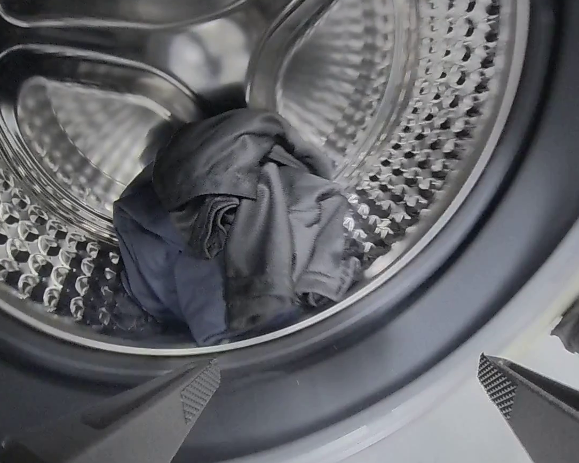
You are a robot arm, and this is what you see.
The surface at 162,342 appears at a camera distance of 6.6 in.
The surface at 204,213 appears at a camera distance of 8.2 in.
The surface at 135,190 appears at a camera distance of 10.3 in.
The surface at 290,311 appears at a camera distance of 7.3 in.
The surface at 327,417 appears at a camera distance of 5.5 in.
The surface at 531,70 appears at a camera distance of 4.0 in.
